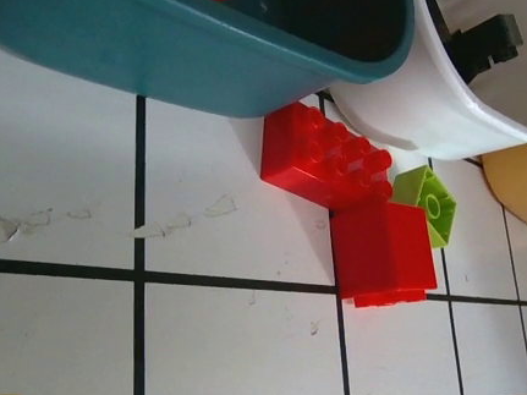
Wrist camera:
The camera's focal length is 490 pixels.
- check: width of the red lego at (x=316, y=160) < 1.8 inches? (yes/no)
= Yes.
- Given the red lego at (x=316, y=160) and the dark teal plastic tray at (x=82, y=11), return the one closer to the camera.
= dark teal plastic tray
